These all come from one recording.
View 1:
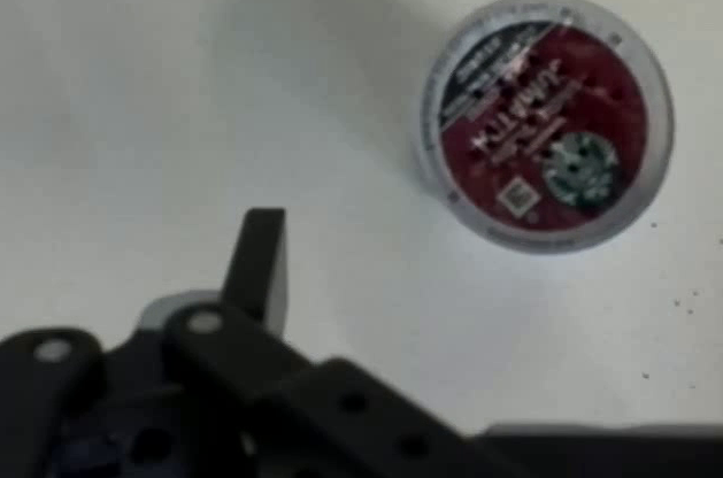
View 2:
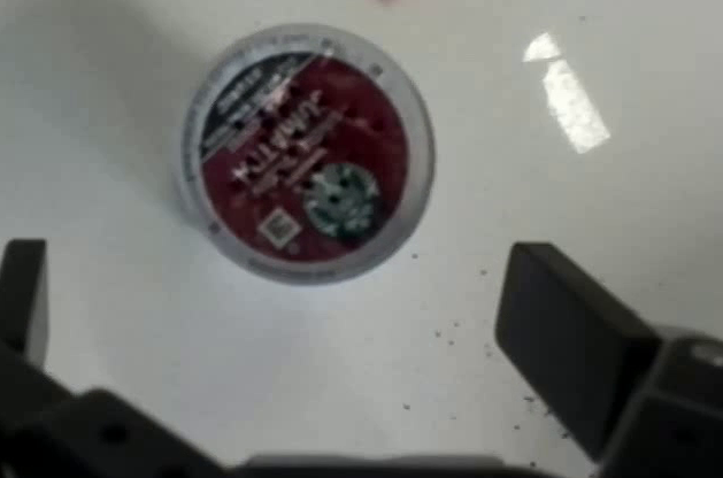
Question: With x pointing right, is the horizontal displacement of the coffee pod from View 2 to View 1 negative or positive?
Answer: positive

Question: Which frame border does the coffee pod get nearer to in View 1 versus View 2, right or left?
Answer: right

